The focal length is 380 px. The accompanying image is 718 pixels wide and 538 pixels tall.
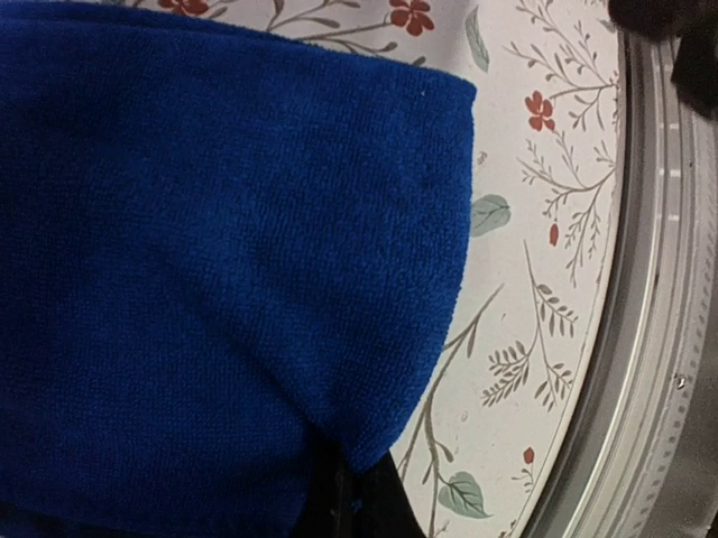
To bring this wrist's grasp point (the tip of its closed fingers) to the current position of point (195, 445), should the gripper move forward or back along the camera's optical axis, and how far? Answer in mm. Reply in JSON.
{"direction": "back", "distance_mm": 20}

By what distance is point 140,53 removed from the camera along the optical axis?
0.070 m

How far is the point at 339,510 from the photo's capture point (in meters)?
0.064

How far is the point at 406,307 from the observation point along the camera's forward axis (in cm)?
8.6

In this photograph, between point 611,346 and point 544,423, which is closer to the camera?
point 544,423

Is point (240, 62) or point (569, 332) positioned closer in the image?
point (240, 62)

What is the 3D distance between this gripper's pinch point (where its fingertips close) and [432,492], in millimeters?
40

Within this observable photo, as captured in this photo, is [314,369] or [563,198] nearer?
[314,369]

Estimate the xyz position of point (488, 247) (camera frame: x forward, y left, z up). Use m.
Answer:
(0.119, -0.043, 0.005)

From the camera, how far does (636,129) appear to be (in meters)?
0.166

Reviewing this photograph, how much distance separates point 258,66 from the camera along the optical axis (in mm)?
81

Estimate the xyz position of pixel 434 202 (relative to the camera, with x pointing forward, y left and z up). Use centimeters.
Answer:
(9.2, -1.9, 1.5)

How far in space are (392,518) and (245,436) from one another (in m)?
0.037

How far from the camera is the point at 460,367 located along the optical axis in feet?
0.376

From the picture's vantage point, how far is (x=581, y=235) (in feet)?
0.456

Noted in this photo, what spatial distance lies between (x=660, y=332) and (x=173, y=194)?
241 millimetres

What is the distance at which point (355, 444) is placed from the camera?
0.080m

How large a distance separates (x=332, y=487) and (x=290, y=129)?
7.9 centimetres

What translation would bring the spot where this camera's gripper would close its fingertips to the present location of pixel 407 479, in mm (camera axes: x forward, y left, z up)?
(14, -16, -17)

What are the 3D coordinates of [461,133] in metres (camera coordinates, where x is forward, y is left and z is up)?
(0.097, -0.029, 0.035)

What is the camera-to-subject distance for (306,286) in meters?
0.083

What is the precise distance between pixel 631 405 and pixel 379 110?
19.4 cm

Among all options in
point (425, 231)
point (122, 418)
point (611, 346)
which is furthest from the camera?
point (611, 346)

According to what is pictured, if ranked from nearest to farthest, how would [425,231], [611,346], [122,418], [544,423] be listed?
[122,418]
[425,231]
[544,423]
[611,346]

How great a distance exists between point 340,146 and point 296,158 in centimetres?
1.1

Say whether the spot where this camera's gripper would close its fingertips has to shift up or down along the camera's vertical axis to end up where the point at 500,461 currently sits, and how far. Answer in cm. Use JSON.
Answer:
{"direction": "down", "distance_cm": 2.2}

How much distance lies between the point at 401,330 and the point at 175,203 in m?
0.057
